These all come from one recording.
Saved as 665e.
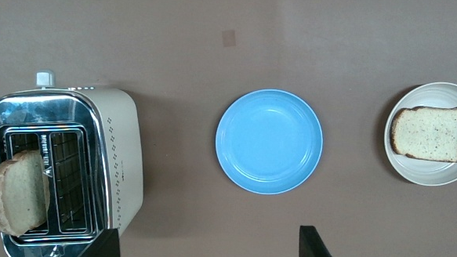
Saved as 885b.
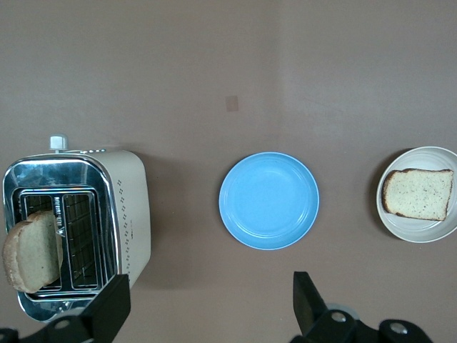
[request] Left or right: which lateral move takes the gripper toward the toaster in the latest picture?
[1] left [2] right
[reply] 1
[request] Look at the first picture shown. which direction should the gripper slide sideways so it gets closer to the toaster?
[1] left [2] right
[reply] 1
